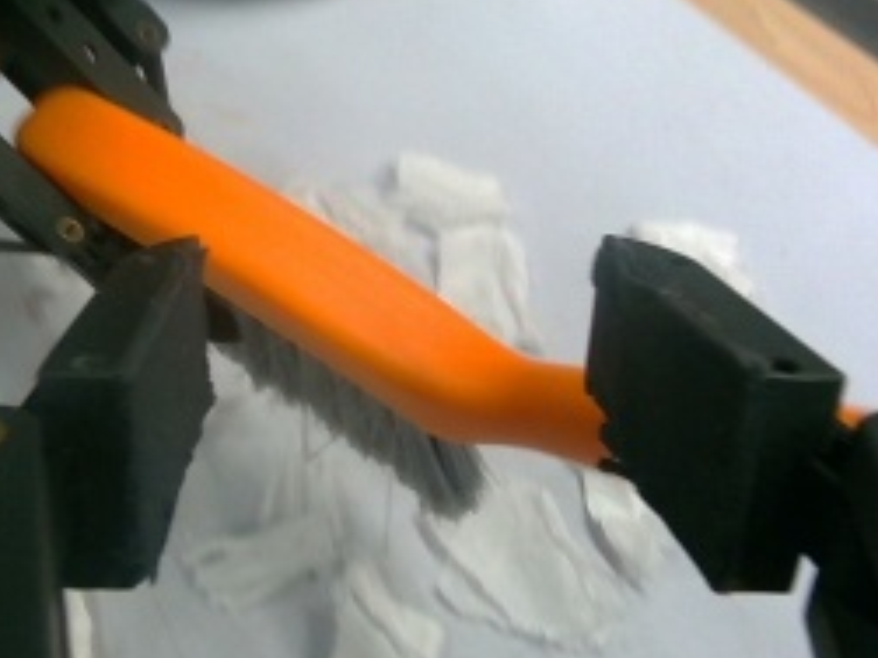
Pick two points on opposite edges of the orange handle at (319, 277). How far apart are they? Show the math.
True span: about 2.1 cm
Edges: (286, 336), (343, 236)
Apparent span = sqrt((343 - 286)^2 + (336 - 236)^2) = 115 px
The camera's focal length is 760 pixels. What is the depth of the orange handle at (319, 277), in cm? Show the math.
Depth = focal length * true span / apparent span = 760 * 2.1 / 115 = 13.9 cm
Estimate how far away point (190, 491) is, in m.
0.245
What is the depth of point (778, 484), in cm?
7.1
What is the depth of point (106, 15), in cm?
17.0
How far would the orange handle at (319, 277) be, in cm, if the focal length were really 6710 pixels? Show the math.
Depth = focal length * true span / apparent span = 6710 * 2.1 / 115 = 122.5 cm
